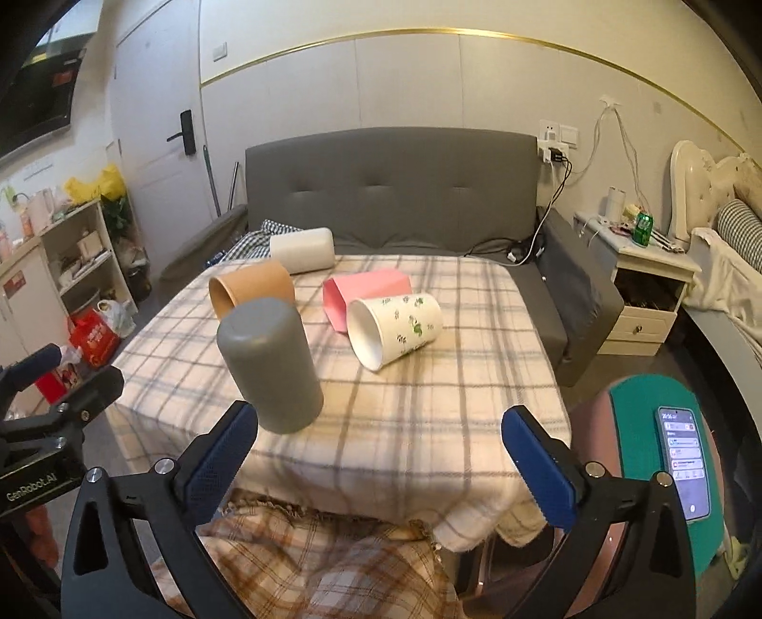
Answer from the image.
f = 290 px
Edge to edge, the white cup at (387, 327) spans 6 centimetres.
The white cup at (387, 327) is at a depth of 26 centimetres.
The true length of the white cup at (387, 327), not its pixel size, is 10 centimetres.
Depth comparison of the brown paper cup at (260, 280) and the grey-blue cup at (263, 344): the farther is the brown paper cup.
